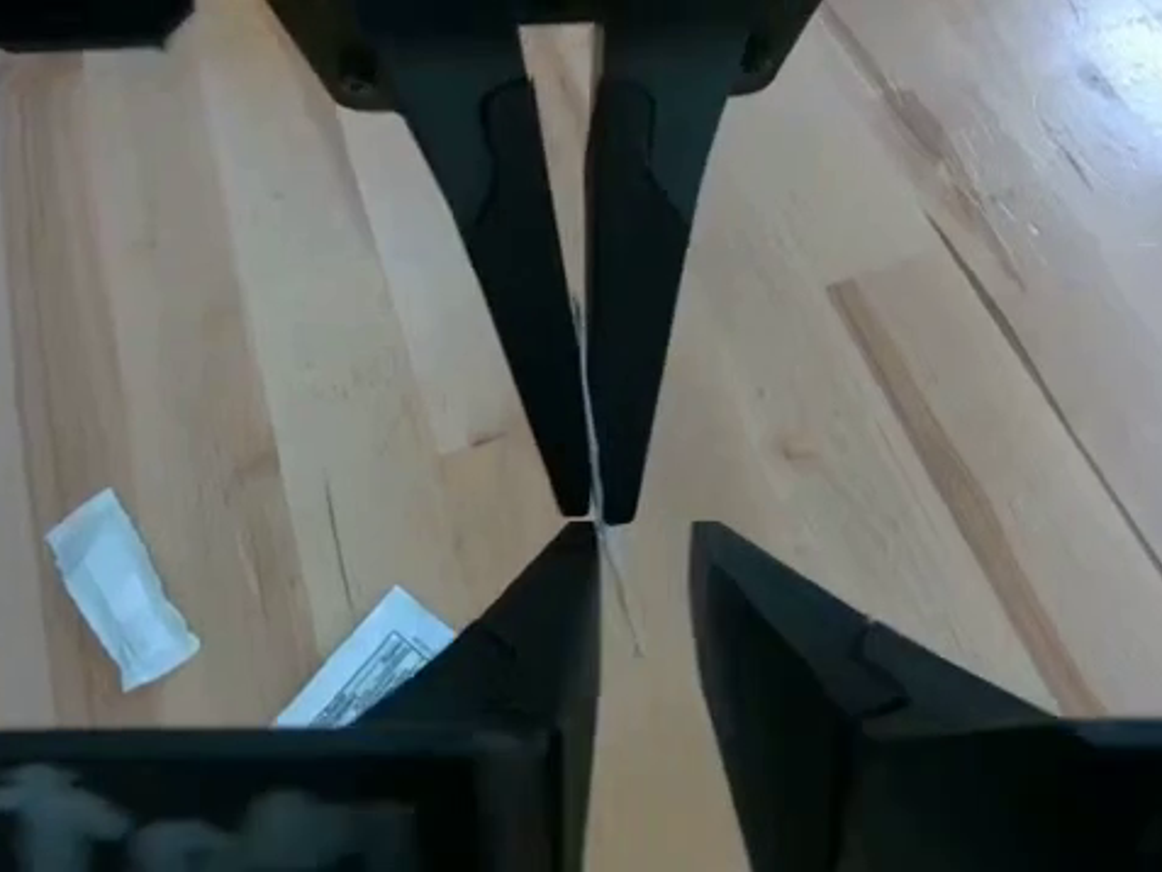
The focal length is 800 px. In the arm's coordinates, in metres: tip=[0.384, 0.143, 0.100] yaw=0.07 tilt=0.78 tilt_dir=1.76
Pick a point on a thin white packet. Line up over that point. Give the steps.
Thin white packet: at (590, 459)
Where the gripper would land: (677, 670)
Offset right in the picture: about -0.009 m
Offset up in the picture: about 0.011 m
Picture right, in the arm's axes = (cos(yaw), sin(yaw)) = (cos(0.07), sin(0.07)) = (0.998, 0.070)
Picture up, in the arm's axes = (-sin(yaw), cos(yaw)) = (-0.070, 0.998)
Move = offset right * picture right + offset up * picture up = -0.009 * (0.998, 0.070) + 0.011 * (-0.070, 0.998) = (-0.010, 0.010) m
New position = tip + move = (0.384, 0.143) + (-0.010, 0.010) = (0.374, 0.153) m
Length of the move = sqrt((-0.010)^2 + 0.010^2) = 0.014 m
Already lined up (within 0.02 m)? 0.014 < 0.02, so yes
